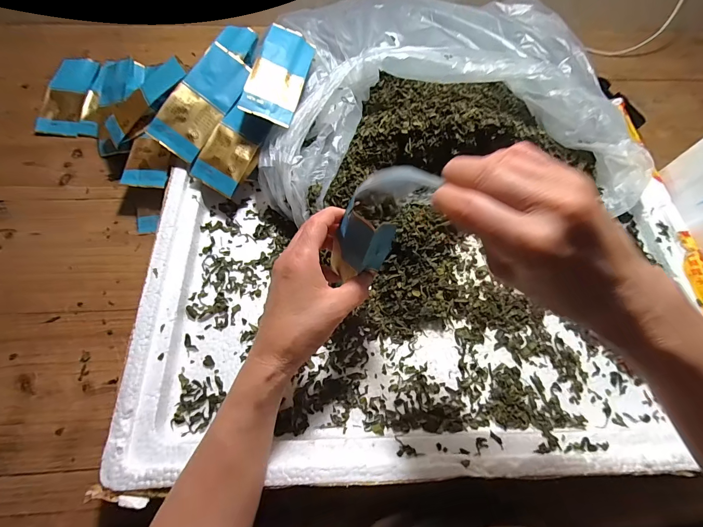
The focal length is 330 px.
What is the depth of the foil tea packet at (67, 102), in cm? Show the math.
Edges: (78, 58), (55, 135)
Actual span: about 11.7 cm
Span in the image = sqrt((78 - 55)^2 + (135 - 58)^2) = 80 px
Distance from the camera = focal length * actual span / span in the image = 330 * 11.7 / 80 = 48.3 cm
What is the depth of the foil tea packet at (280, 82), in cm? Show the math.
Edges: (297, 31), (262, 117)
Actual span: about 10.5 cm
Span in the image = sqrt((297 - 262)^2 + (117 - 31)^2) = 93 px
Distance from the camera = focal length * actual span / span in the image = 330 * 10.5 / 93 = 37.3 cm
